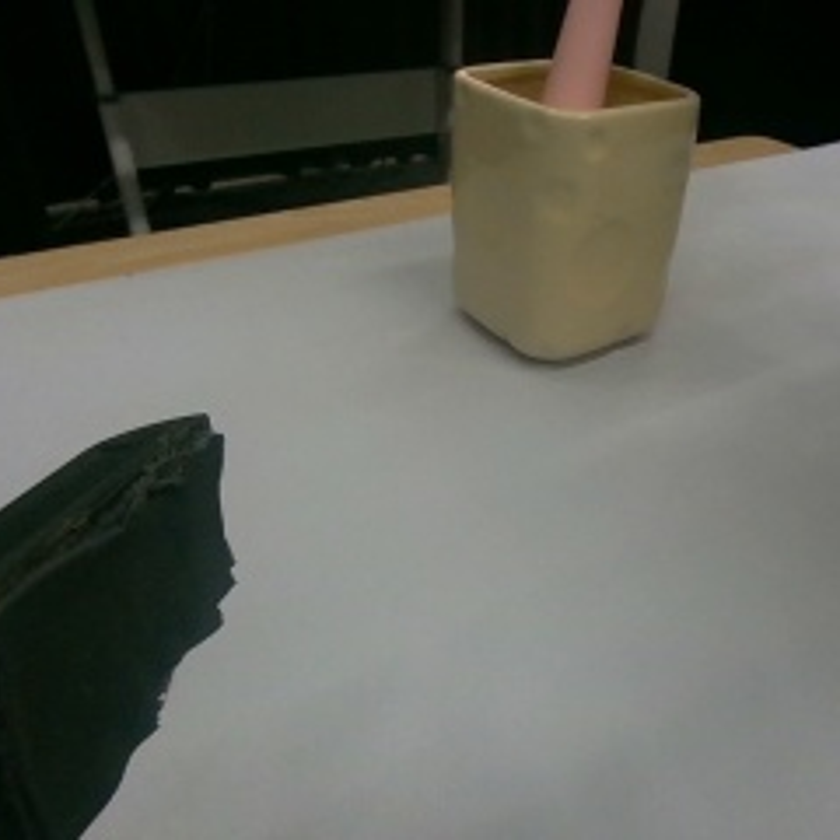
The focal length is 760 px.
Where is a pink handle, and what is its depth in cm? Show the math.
Position in the image: (579, 47)
Edge pixels: (556, 48), (611, 59)
Apparent span = sqrt((611 - 556)**2 + (59 - 48)**2) = 56 px
True span ~ 2.2 cm
Distance from the camera = focal length * true span / apparent span = 760 * 2.2 / 56 = 29.9 cm
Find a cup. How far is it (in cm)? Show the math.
Position in the image: (568, 176)
Edge pixels: (555, 360), (575, 112)
Apparent span = sqrt((575 - 555)**2 + (360 - 112)**2) = 249 px
True span ~ 10.3 cm
Distance from the camera = focal length * true span / apparent span = 760 * 10.3 / 249 = 31.4 cm
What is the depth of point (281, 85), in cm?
164.3
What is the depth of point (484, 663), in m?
0.215
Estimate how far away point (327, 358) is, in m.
0.337
